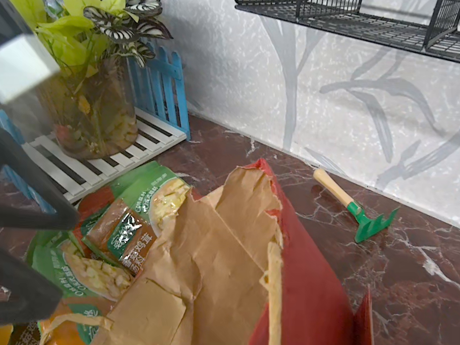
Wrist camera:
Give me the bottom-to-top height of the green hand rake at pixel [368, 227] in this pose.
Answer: 2.3 cm
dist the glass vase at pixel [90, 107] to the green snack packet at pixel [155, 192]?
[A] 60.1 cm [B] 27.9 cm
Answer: [B] 27.9 cm
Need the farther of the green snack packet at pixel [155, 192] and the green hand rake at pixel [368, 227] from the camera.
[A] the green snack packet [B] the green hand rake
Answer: [B] the green hand rake
